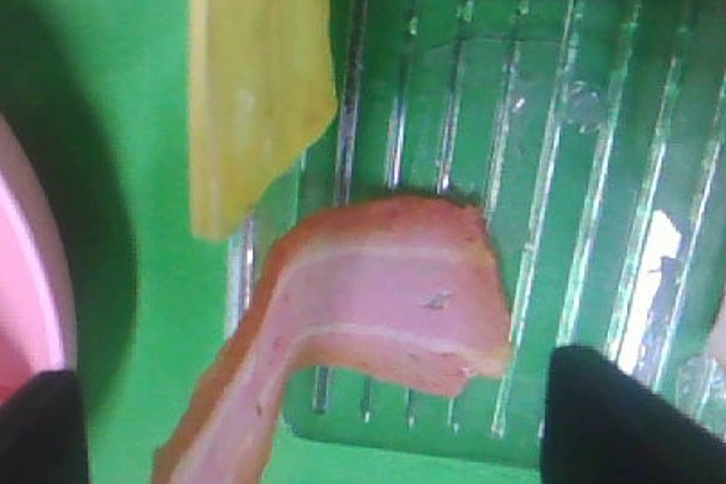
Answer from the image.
- lateral offset of the bacon strip at (382, 289) from the gripper fingers (centimetres)? A rough figure will do.
- 2 cm right
- Determine the axial distance between the fingertips and the bacon strip at (382, 289). (Unit: centimetres) A rough figure will do.
- About 9 cm
